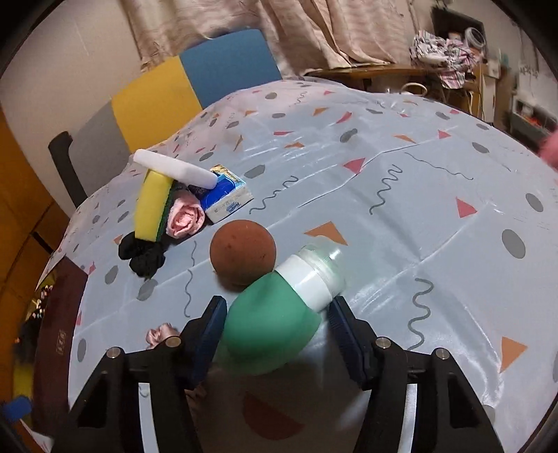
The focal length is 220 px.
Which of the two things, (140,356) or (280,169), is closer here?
(140,356)

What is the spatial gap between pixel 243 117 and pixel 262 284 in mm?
423

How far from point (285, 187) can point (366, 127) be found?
0.517ft

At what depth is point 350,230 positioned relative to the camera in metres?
0.16

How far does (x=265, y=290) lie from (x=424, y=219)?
13.9 cm

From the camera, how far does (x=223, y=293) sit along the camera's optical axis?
0.16 m

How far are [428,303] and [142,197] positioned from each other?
267 millimetres

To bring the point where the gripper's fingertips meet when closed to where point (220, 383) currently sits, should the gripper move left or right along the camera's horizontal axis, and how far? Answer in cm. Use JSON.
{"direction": "left", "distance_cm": 3.7}

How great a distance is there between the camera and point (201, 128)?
56.7 centimetres

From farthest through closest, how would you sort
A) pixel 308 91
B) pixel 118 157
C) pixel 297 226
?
pixel 118 157
pixel 308 91
pixel 297 226

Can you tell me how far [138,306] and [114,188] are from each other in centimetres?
51.8

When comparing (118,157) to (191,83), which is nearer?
(191,83)

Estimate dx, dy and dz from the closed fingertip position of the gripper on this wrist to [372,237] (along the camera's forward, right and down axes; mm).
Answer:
(21, 71, -41)

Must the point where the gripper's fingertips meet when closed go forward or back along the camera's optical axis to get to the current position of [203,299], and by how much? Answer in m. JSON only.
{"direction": "forward", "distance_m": 0.031}

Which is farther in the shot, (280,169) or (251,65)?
(251,65)

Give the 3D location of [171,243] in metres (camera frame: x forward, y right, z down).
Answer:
(0.223, -0.120, 0.000)

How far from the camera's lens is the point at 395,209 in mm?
159

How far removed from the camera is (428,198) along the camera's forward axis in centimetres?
15.5

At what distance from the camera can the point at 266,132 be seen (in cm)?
34.3

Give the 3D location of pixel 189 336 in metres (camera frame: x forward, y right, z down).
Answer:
(0.079, -0.037, 0.039)

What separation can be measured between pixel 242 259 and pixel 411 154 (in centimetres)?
22.3

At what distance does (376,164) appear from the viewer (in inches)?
7.95

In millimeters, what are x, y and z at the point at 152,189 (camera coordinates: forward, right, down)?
(184, -125, -54)

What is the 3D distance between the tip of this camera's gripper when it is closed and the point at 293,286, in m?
0.03

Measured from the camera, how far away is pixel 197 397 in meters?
0.10

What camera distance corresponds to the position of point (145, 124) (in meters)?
0.69

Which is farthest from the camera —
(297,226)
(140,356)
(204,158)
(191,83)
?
(191,83)
